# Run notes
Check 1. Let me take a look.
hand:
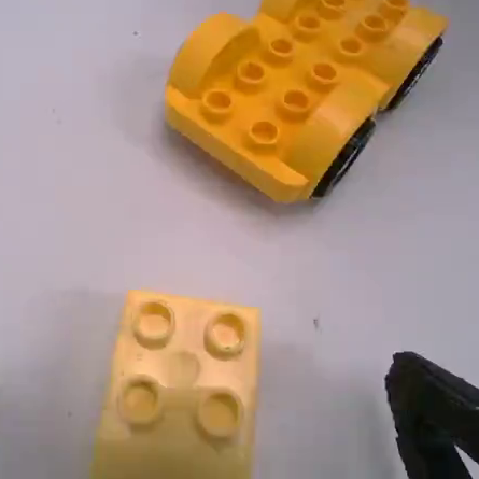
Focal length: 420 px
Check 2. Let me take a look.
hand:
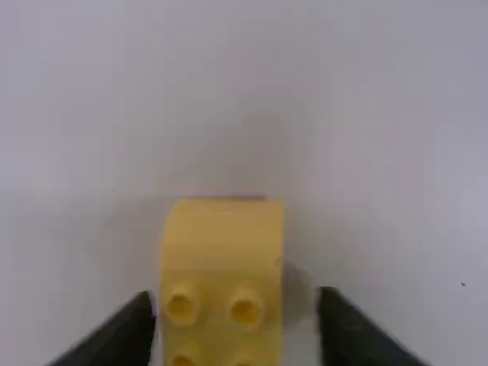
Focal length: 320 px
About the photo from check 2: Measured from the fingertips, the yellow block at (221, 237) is 0.036 m away.
